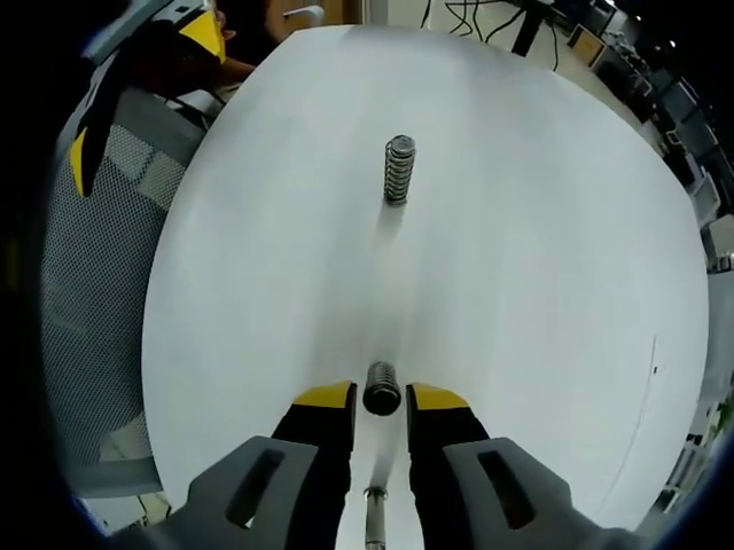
Judging from the image, how far is the surface at (572, 256) from the surface at (410, 222), in mm? 146 millimetres.
What's the camera depth reading for the surface at (274, 346), in mm? 146 millimetres.
How far from the camera would you say the surface at (567, 284) is, in mm? 152 millimetres.
